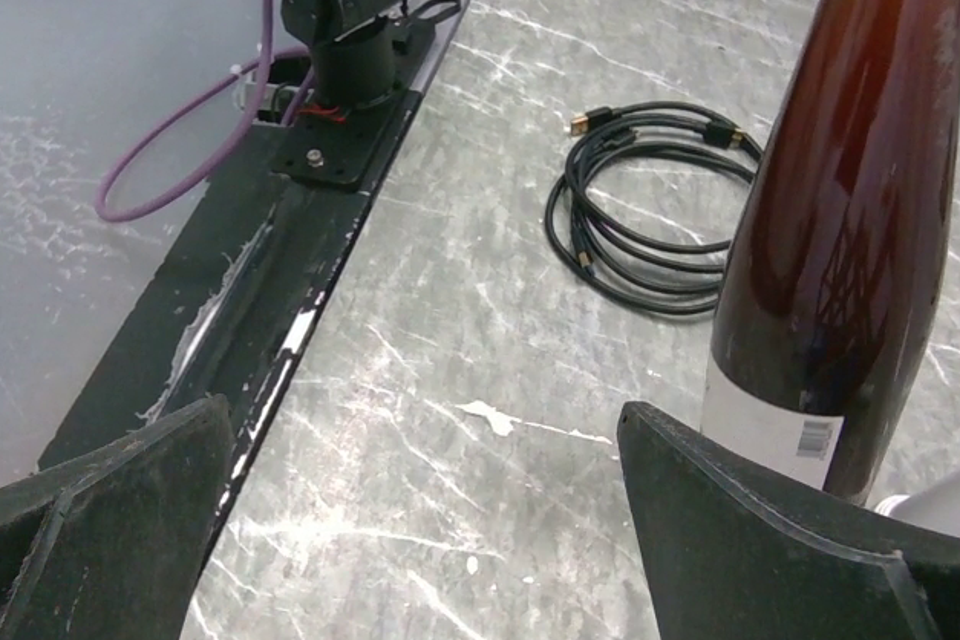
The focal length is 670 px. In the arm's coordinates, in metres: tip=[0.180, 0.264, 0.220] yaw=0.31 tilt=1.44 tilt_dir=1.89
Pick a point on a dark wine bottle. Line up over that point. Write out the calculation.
Dark wine bottle: at (833, 276)
Going straight down, the gripper lands at: (457, 605)
Gap right in the picture ≈ 0.127 m
Gap up in the picture ≈ 0.064 m
Picture right, in the arm's axes = (cos(yaw), sin(yaw)) = (cos(0.31), sin(0.31)) = (0.952, 0.305)
Picture up, in the arm's axes = (-sin(yaw), cos(yaw)) = (-0.305, 0.952)
Move = gap right × picture right + gap up × picture up = 0.127 × (0.952, 0.305) + 0.064 × (-0.305, 0.952) = (0.101, 0.100) m
New position = tip + move = (0.180, 0.264) + (0.101, 0.100) = (0.281, 0.364) m
Length of the move = √(0.101² + 0.100²) = 0.142 m
Already lined up (within 0.02 m)? 0.142 ≥ 0.02, so no
